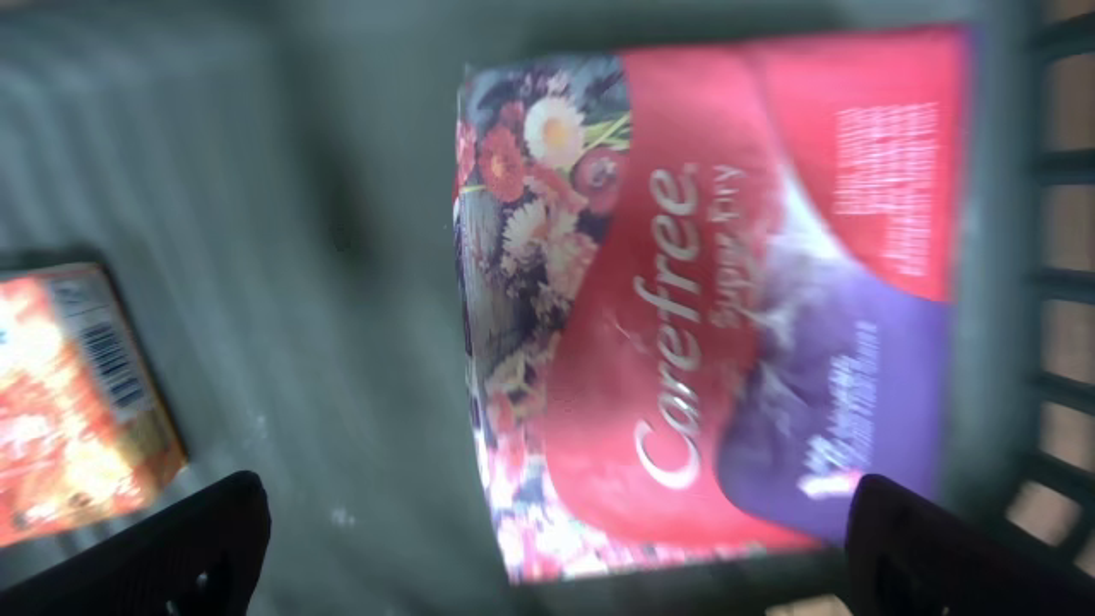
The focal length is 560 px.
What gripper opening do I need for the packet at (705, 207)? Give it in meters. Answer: 0.11 m.
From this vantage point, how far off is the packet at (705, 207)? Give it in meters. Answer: 0.12 m.
